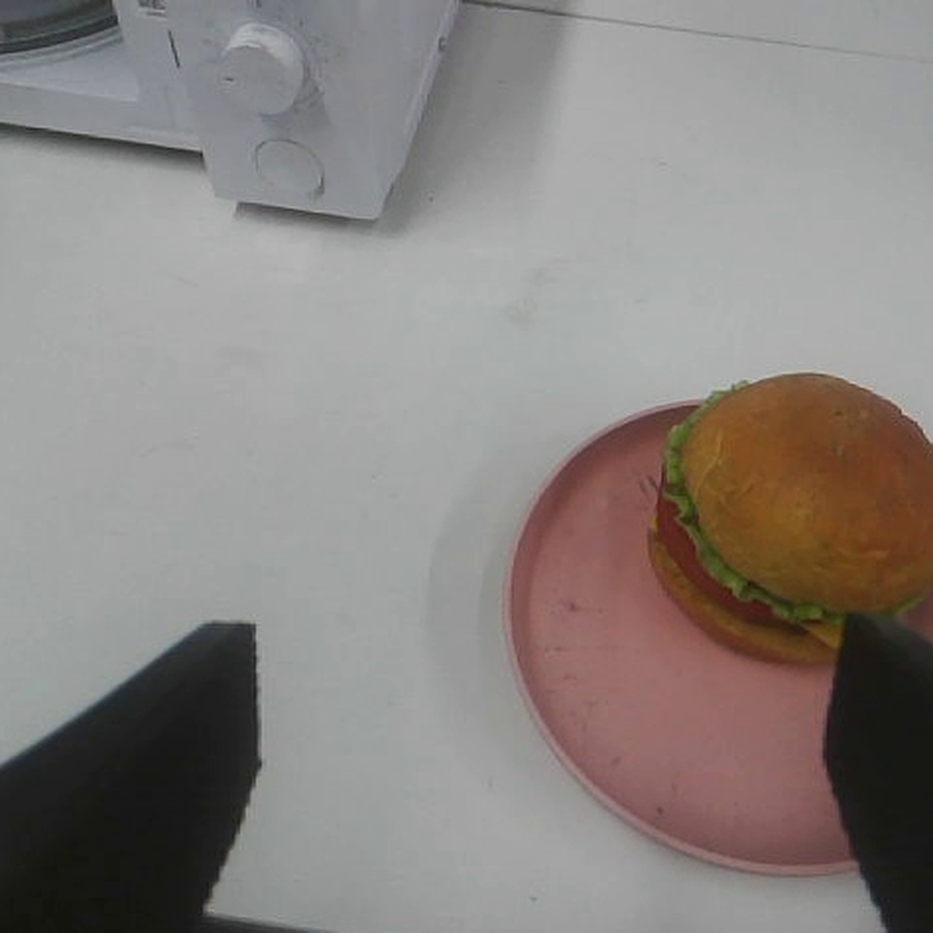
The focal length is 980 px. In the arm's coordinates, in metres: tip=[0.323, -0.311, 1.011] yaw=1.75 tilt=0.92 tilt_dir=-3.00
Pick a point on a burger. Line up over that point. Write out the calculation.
Burger: pixel (811, 502)
Going straight down, the gripper lands at: (481, 930)
Offset right in the picture: about 0.112 m
Offset up in the picture: about 0.128 m
Picture right, in the arm's axes = (cos(yaw), sin(yaw)) = (cos(1.75), sin(1.75)) = (-0.178, 0.984)
Picture up, in the arm's axes = (-sin(yaw), cos(yaw)) = (-0.984, -0.178)
Move = offset right * picture right + offset up * picture up = 0.112 * (-0.178, 0.984) + 0.128 * (-0.984, -0.178) = (-0.146, 0.087) m
New position = tip + move = (0.323, -0.311) + (-0.146, 0.087) = (0.177, -0.224) m
Length of the move = sqrt((-0.146)^2 + 0.087^2) = 0.170 m
Lined up before the move (within 0.02 m)? 0.170 >= 0.02, so no
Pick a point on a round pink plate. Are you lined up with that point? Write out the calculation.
Round pink plate: pixel (605, 672)
Going straight down, the gripper lands at: (481, 930)
Offset right in the picture: about 0.049 m
Offset up in the picture: about 0.097 m
Picture right, in the arm's axes = (cos(yaw), sin(yaw)) = (cos(1.75), sin(1.75)) = (-0.178, 0.984)
Picture up, in the arm's axes = (-sin(yaw), cos(yaw)) = (-0.984, -0.178)
Move = offset right * picture right + offset up * picture up = 0.049 * (-0.178, 0.984) + 0.097 * (-0.984, -0.178) = (-0.104, 0.031) m
New position = tip + move = (0.323, -0.311) + (-0.104, 0.031) = (0.219, -0.280) m
Length of the move = sqrt((-0.104)^2 + 0.031^2) = 0.109 m
Lined up (within 0.02 m)? 0.109 >= 0.02, so no
